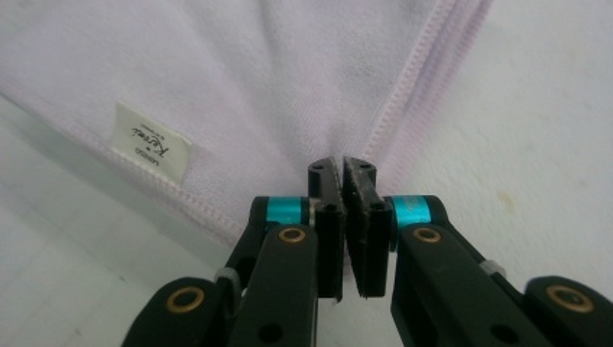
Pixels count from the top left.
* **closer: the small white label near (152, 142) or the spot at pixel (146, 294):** the spot at pixel (146, 294)
